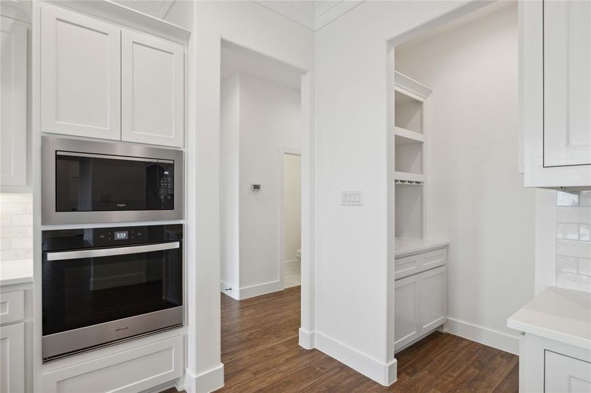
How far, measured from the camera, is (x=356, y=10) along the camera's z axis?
2.43 metres

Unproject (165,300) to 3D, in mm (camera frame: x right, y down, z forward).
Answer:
(-863, 695, 2053)

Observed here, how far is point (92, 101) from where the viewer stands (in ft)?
5.91

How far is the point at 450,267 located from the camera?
3.07 metres

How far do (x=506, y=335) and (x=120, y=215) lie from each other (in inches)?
125

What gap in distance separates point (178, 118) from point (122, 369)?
64.1 inches

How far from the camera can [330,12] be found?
2621 millimetres

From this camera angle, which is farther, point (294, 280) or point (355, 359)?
point (294, 280)

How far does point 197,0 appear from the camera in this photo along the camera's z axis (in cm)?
206

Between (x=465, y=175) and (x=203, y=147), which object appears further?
(x=465, y=175)

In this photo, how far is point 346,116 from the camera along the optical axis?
8.24ft

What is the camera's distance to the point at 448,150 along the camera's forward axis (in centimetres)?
309

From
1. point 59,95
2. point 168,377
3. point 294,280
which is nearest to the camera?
point 59,95

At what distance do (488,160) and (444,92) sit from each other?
823mm

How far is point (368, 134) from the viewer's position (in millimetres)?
2340

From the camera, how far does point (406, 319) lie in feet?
8.32

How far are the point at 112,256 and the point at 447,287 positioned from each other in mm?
2927

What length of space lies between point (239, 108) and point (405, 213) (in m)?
2.45

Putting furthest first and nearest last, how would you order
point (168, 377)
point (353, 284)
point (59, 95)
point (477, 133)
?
1. point (477, 133)
2. point (353, 284)
3. point (168, 377)
4. point (59, 95)

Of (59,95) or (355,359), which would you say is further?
(355,359)

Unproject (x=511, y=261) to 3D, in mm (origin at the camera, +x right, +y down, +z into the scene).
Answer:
(1888, 563, 2695)

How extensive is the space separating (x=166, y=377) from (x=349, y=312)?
1.38m

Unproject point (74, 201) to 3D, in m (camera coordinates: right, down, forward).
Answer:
(-1.25, 0.03, 1.75)
